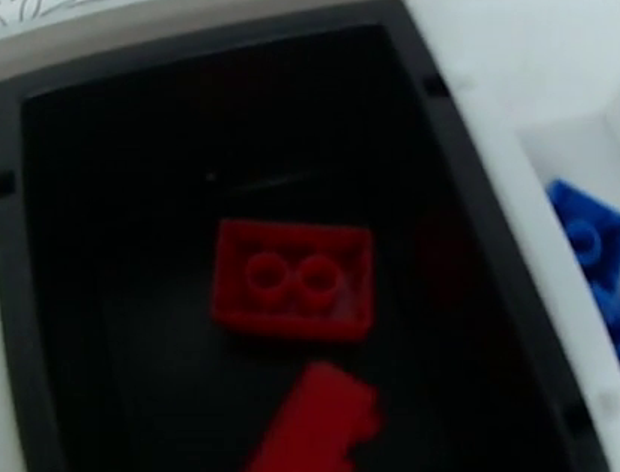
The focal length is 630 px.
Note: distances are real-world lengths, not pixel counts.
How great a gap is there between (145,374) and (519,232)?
12.5 cm

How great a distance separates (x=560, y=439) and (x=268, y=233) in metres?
0.107

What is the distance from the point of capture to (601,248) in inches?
7.24

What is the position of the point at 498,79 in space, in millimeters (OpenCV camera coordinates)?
(66, -56, 208)

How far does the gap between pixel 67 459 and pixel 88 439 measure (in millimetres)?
23

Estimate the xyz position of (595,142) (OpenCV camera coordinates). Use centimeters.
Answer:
(12.2, -4.2, 24.6)

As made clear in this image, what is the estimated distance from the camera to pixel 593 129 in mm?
249

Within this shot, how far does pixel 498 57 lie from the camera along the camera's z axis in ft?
0.640

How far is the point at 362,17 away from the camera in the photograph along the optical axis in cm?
16.5

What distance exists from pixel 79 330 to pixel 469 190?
0.109 m

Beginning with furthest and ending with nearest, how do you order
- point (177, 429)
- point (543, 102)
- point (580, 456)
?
point (543, 102), point (177, 429), point (580, 456)

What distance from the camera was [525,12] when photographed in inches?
7.03

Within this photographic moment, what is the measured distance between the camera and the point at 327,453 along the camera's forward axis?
168mm

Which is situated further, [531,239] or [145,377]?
[145,377]

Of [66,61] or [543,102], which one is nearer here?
[66,61]

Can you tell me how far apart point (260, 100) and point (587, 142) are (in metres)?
0.148

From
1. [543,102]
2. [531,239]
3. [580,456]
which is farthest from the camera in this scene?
[543,102]

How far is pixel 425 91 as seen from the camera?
0.512 ft

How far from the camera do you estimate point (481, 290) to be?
0.146 meters

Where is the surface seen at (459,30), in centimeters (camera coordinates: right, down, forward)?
(4.4, -6.2, 17.6)

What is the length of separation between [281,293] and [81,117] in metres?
0.079

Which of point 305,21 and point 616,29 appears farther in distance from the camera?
point 616,29

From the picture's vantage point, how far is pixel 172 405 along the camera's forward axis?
191 mm
